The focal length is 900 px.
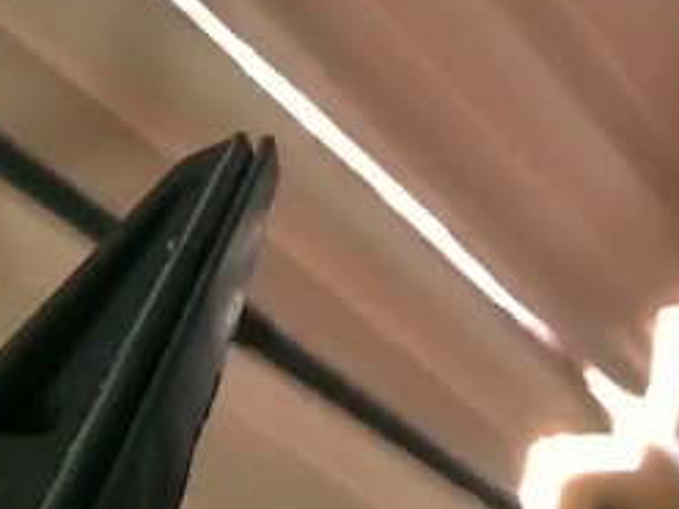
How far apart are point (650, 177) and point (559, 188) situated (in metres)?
0.123

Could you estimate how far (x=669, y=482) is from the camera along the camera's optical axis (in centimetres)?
114.7

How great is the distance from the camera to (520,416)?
1.151 meters

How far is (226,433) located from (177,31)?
43.8 centimetres

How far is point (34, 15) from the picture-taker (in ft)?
2.439

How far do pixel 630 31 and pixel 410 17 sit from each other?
250 millimetres

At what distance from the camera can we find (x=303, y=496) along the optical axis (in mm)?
1077

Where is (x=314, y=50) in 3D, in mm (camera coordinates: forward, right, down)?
(806, -19, -181)

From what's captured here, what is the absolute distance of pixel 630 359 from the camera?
1.142 meters

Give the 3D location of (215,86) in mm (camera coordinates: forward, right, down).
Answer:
(817, -104, -149)

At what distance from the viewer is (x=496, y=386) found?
1.112 metres

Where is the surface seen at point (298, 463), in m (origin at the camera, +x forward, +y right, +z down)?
(1.048, -0.040, 0.233)

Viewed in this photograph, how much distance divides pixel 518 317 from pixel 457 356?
0.280 feet

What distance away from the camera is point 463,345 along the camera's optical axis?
41.85 inches

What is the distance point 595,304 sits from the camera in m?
1.071

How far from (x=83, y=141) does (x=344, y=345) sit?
349 mm

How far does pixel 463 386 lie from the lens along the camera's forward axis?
108.7 centimetres
